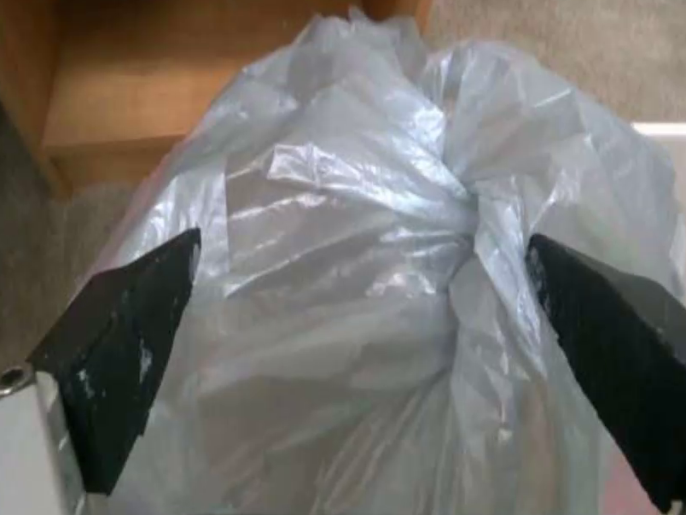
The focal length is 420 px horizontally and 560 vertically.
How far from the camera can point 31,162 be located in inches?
18.44

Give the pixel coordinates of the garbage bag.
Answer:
(366, 302)

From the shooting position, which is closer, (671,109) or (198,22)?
(198,22)

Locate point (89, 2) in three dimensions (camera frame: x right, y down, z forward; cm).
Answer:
(-31.4, -23.6, 49.6)

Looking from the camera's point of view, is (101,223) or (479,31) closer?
(101,223)

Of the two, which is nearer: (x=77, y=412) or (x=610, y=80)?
(x=77, y=412)

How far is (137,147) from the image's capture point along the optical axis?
1.434 feet

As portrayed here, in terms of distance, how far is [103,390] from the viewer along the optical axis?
0.264ft

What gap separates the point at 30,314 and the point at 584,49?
0.843 m

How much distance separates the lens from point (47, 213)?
17.87 inches

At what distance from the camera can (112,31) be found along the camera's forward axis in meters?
0.483

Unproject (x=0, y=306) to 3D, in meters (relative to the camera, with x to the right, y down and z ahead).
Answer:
(-0.345, 0.037, 0.408)

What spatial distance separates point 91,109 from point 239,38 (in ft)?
0.586

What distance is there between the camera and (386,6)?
0.454 metres

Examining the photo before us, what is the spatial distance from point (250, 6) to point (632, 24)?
67.9cm

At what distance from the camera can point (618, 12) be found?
752 millimetres

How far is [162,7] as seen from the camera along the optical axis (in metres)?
0.508

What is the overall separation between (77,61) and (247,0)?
21.1 cm
